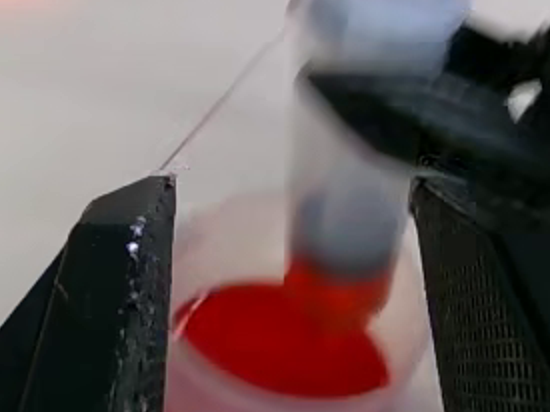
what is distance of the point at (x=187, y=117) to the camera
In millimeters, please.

Around 493 mm.

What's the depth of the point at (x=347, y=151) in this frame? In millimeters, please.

The depth is 207 mm.

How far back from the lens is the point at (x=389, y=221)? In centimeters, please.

23.1 cm from the camera.

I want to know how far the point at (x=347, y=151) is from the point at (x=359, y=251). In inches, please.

I get 1.7 in.

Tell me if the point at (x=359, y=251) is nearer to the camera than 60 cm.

yes

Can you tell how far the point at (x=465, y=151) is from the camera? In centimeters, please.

Its depth is about 19.3 cm.

